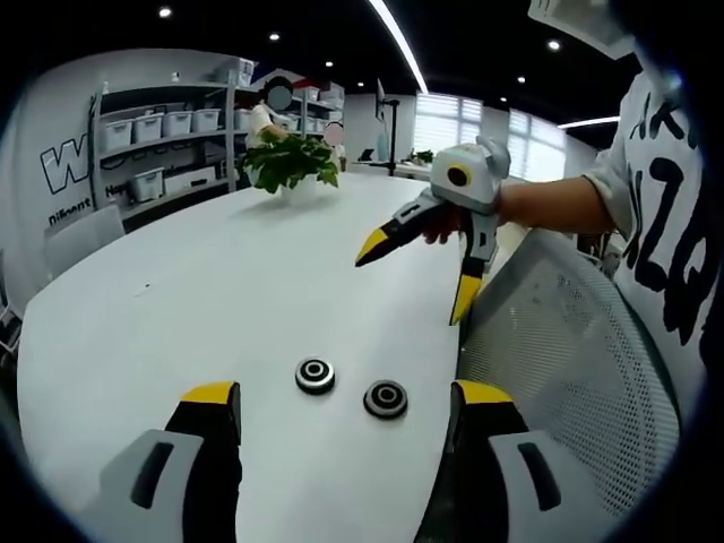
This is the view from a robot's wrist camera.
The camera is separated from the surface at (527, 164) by 3944 mm.
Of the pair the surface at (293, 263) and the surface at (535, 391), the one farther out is the surface at (293, 263).
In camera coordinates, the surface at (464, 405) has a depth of 83 mm.
